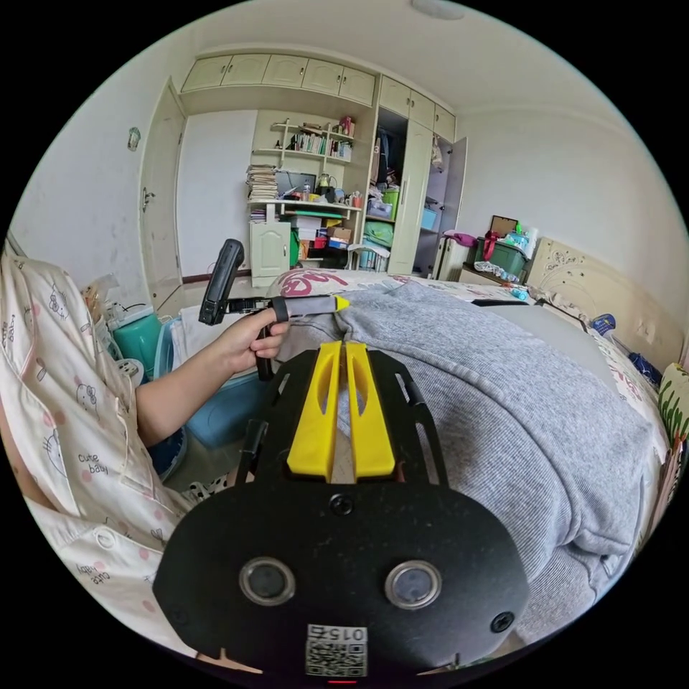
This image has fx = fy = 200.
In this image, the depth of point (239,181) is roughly 2077 mm.
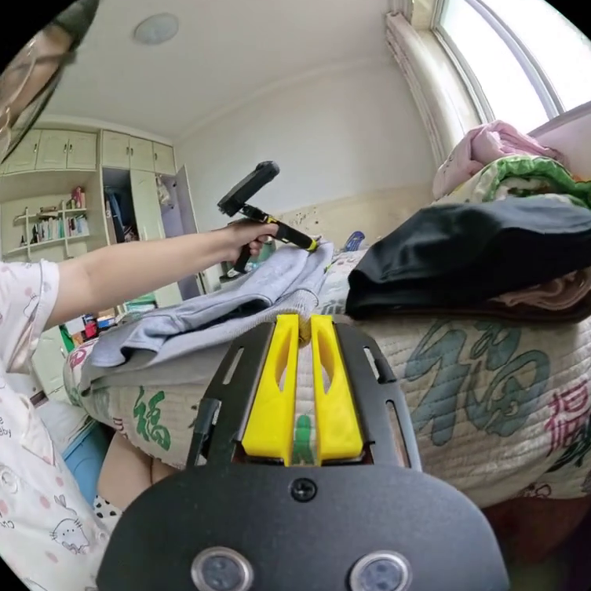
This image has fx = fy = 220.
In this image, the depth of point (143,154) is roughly 2878 mm.
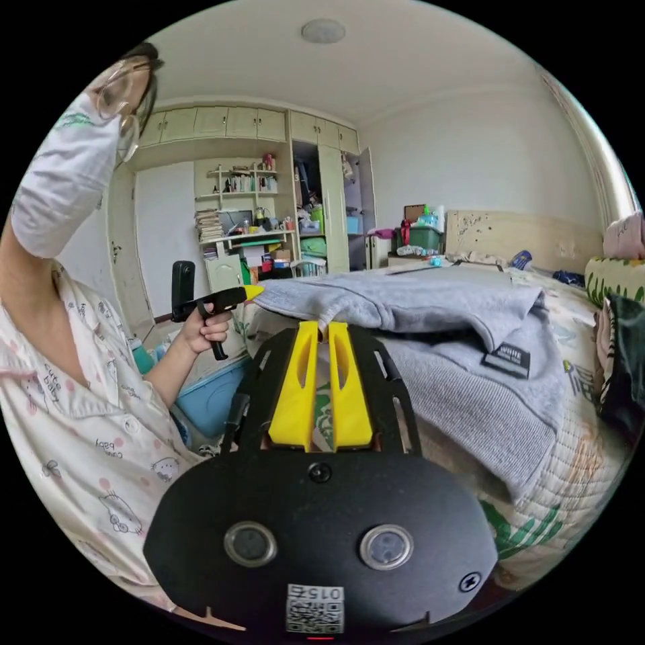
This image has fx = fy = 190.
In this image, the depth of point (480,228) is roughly 1855 mm.
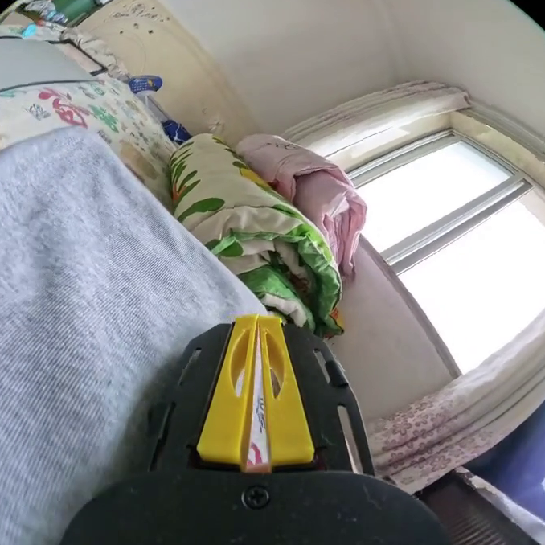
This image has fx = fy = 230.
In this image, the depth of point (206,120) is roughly 2100 mm.
